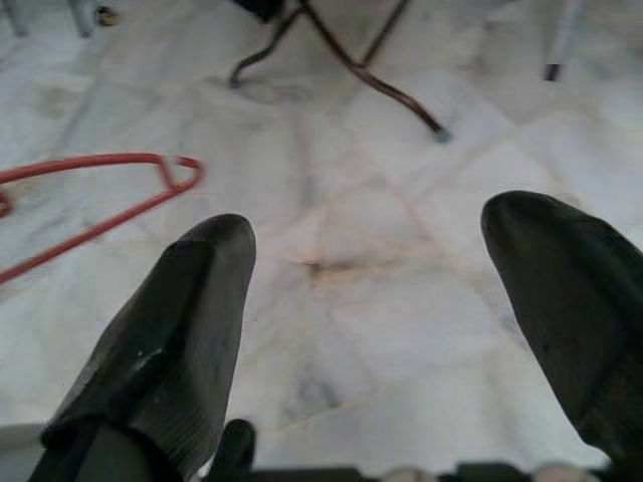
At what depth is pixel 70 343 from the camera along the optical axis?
34.52 inches

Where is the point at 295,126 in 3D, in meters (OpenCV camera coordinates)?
(-0.062, -0.270, 0.997)

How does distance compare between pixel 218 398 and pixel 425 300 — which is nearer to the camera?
pixel 218 398

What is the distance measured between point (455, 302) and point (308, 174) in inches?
16.72

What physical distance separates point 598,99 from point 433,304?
56.4cm

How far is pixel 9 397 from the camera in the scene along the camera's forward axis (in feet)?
2.818

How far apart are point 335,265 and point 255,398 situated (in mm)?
283

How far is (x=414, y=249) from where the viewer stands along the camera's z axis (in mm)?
777

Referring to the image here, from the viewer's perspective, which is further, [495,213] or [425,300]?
[425,300]

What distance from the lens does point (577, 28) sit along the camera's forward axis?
2.986 feet

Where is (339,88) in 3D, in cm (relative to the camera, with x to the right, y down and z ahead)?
(4.5, -37.0, 101.8)

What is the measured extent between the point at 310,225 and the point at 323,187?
0.096 meters

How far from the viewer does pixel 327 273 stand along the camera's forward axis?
796mm

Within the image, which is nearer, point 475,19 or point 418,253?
point 418,253

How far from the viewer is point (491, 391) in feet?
2.049

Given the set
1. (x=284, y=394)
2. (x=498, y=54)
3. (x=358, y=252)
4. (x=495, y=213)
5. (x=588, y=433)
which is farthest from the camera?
(x=498, y=54)

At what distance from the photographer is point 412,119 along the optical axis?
0.914 m

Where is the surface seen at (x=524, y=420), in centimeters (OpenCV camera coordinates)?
(30.3, 27.5, 59.6)

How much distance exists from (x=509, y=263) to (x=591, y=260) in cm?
2.5

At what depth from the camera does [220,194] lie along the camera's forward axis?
0.960m

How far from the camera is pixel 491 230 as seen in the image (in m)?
0.099

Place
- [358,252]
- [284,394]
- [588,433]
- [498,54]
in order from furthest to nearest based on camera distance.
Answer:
[498,54], [358,252], [284,394], [588,433]

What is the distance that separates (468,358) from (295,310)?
317 mm
